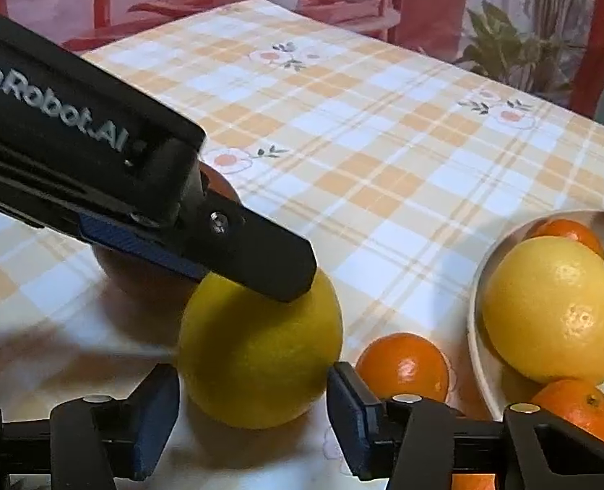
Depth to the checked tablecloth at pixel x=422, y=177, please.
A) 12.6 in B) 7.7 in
A)

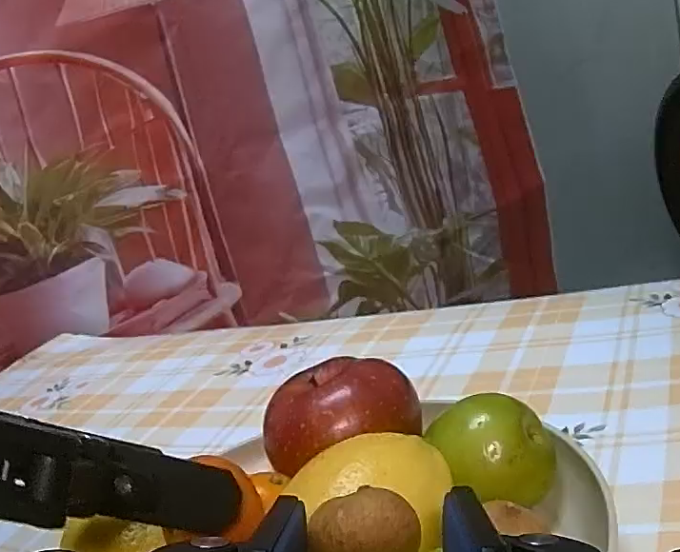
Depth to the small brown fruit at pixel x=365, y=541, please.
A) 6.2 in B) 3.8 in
A)

